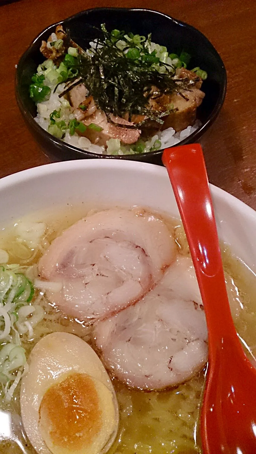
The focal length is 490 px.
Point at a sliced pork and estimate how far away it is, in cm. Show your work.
Position in the image: (160, 332)
Edges: (117, 377), (226, 276)
Apparent size = √((226 - 117)² + (377 - 276)²) = 149 px
True size ≈ 7.7 cm
Distance from the camera = focal length · true size / apparent size = 490 · 7.7 / 149 = 25.3 cm
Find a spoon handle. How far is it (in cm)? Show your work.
Position in the image: (200, 234)
Edges: (182, 147), (215, 350)
Apparent size = √((215 - 182)² + (350 - 147)²) = 206 px
True size ≈ 10.5 cm
Distance from the camera = focal length · true size / apparent size = 490 · 10.5 / 206 = 25.0 cm
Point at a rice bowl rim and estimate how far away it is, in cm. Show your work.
Position in the image: (128, 156)
Edges: (17, 94), (226, 82)
Apparent size = √((226 - 17)² + (94 - 82)²) = 209 px
True size ≈ 12.0 cm
Distance from the camera = focal length · true size / apparent size = 490 · 12.0 / 209 = 28.1 cm
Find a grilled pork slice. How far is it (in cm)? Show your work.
Position in the image: (99, 120)
Edges: (68, 94), (131, 143)
Apparent size = √((131 - 68)² + (143 - 94)²) = 80 px
True size ≈ 4.9 cm
Distance from the camera = focal length · true size / apparent size = 490 · 4.9 / 80 = 30.0 cm
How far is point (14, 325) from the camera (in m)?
0.25
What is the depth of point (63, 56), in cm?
32.8
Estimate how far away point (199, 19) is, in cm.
39.6
